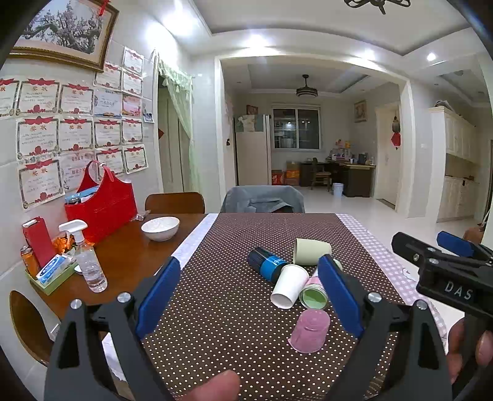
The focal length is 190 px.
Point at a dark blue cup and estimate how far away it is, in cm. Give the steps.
Position in the image: (266, 262)
Opposite edges: (258, 274), (272, 253)
Span in pixels = √((272 - 258)² + (274 - 253)²) = 25 px
Real span ≈ 6.4 cm
Distance from the camera = focal length · real span / span in pixels = 190 · 6.4 / 25 = 48.6 cm
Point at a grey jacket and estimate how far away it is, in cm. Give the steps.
Position in the image: (262, 199)
Opposite edges: (223, 199), (303, 199)
Span in pixels = 303 - 223 = 80 px
Real span ≈ 50.0 cm
Distance from the camera = focal length · real span / span in pixels = 190 · 50.0 / 80 = 118.8 cm
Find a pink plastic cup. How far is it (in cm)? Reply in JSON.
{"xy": [309, 330], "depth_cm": 24.7}
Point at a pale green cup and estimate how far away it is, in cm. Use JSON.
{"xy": [311, 251], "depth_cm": 49.0}
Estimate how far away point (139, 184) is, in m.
1.303
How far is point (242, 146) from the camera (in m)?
3.907
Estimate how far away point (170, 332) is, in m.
0.301
